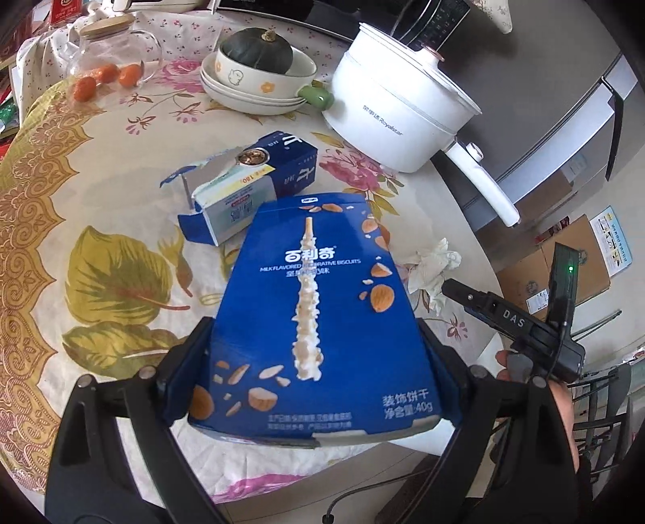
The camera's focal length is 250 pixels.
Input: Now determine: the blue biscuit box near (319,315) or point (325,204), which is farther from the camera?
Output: point (325,204)
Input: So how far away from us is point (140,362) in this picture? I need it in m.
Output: about 0.134 meters
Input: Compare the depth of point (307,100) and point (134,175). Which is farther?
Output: point (307,100)
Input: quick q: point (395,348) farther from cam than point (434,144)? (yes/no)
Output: no
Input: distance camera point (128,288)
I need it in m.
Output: about 0.153 meters
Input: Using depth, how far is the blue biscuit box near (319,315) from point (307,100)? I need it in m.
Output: about 0.297 meters
